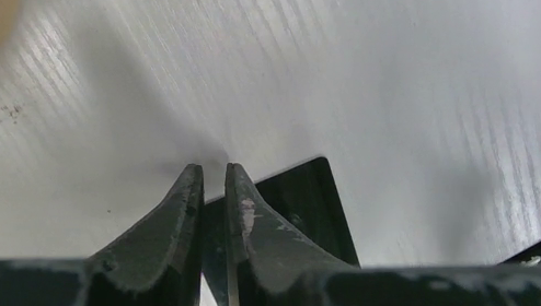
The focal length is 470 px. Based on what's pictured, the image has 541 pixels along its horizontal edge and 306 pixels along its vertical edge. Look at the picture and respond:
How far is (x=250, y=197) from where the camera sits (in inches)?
4.45

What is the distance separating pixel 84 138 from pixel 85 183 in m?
0.015

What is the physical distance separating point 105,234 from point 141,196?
1.8 centimetres

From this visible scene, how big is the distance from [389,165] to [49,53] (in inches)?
4.62

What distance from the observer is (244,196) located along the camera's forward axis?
114 millimetres

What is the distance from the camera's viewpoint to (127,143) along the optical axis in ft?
0.466

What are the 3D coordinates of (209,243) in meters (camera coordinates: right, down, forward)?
(-0.021, 0.031, 0.163)

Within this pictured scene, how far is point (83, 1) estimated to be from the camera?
0.406 ft

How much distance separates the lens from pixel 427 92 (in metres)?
0.165

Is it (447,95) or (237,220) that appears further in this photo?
(447,95)

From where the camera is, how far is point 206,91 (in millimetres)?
143

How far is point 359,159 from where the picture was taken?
168 millimetres

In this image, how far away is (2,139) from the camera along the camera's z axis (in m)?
0.131

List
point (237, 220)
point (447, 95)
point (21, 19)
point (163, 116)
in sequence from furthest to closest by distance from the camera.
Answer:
1. point (447, 95)
2. point (163, 116)
3. point (21, 19)
4. point (237, 220)

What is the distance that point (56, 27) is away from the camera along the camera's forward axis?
4.89 inches

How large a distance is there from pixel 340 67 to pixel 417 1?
0.032m

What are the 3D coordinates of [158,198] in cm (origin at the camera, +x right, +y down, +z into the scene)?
(-3.7, 1.5, 15.2)

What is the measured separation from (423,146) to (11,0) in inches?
5.47

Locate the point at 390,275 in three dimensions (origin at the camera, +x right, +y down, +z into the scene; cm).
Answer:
(0.8, 0.9, 3.5)

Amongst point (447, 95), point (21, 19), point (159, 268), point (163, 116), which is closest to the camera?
point (159, 268)

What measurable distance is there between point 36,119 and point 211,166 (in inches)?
2.18

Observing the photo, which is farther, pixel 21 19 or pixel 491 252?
pixel 491 252
